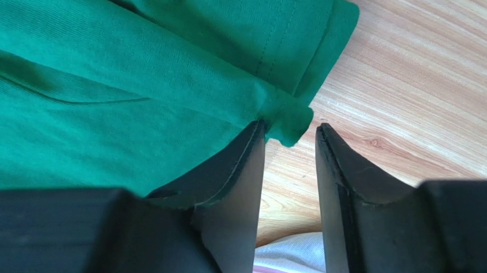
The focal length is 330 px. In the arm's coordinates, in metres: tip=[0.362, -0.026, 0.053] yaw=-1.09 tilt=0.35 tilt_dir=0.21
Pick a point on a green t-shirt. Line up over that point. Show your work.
Green t-shirt: pixel (80, 59)
Going straight down, the gripper lands at: (286, 112)
Gap right in the image: about -0.085 m
Gap up in the image: about 0.033 m
Image right, in the arm's axes = (cos(yaw), sin(yaw)) = (cos(-1.09), sin(-1.09)) = (0.462, -0.887)
Image up, in the arm's axes = (-sin(yaw), cos(yaw)) = (0.887, 0.462)
Move = gap right * image right + gap up * image up = -0.085 * (0.462, -0.887) + 0.033 * (0.887, 0.462) = (-0.010, 0.091) m
New position = tip + move = (0.362, -0.026) + (-0.010, 0.091) = (0.352, 0.065) m
Length of the move = sqrt((-0.010)^2 + 0.091^2) = 0.092 m
Lined up before moving (within 0.02 m)? 0.092 >= 0.02, so no
